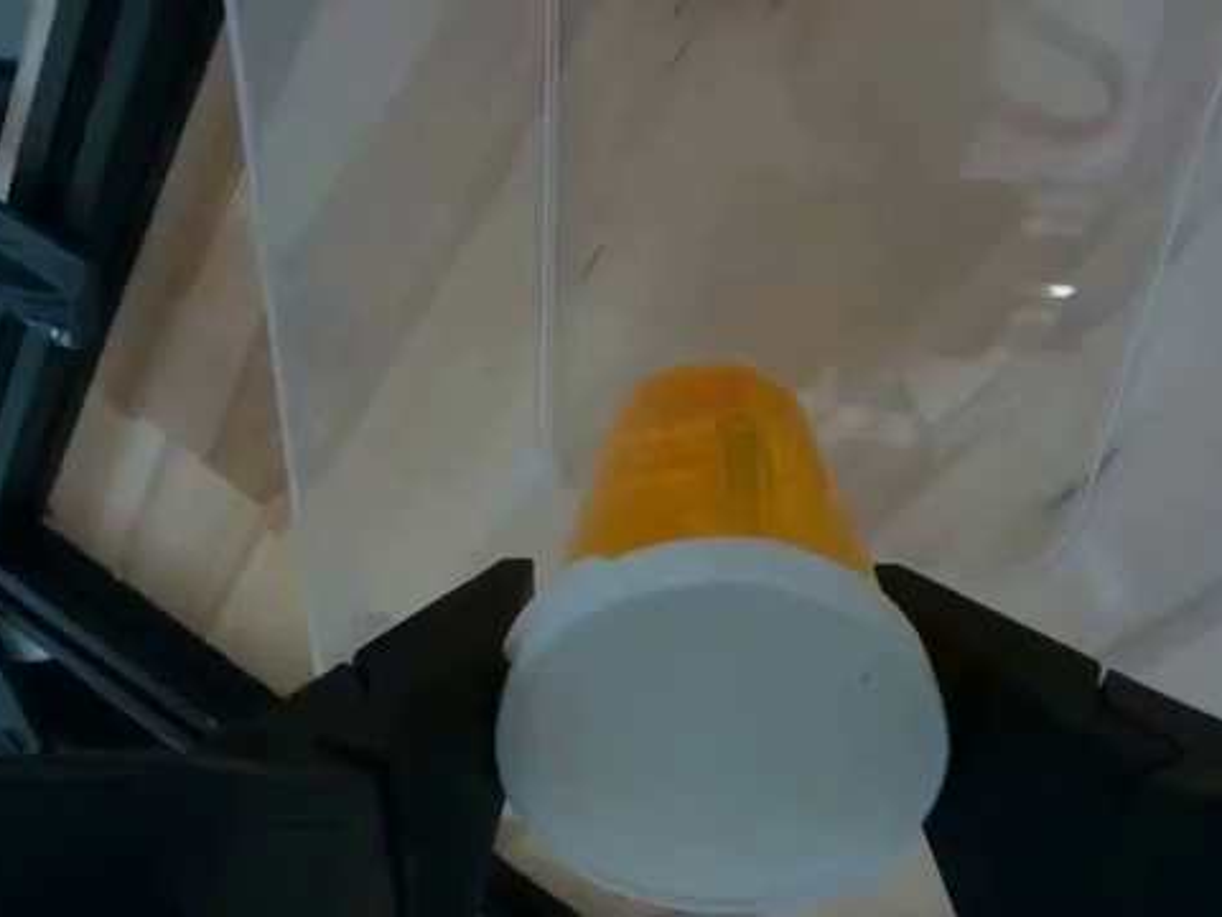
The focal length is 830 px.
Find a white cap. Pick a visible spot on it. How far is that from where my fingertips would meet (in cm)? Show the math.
Where the fingertips would meet: pixel (716, 608), depth ~ 11.0 cm
White cap: pixel (726, 747), depth ~ 7.3 cm
Ahead = object depth - fingertip depth = 7.3 - 11.0 = -3.7 cm
Right of the fingertips ~ -0.2 cm
Down from the fingertips ~ 0.6 cm
Total distance = sqrt(ahead**2 + right**2 + down**2) = sqrt((-3.7)**2 + (-0.2)**2 + 0.6**2) = 3.8 cm
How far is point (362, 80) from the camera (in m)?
0.169
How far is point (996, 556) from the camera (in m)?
0.180
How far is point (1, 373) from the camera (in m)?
0.202
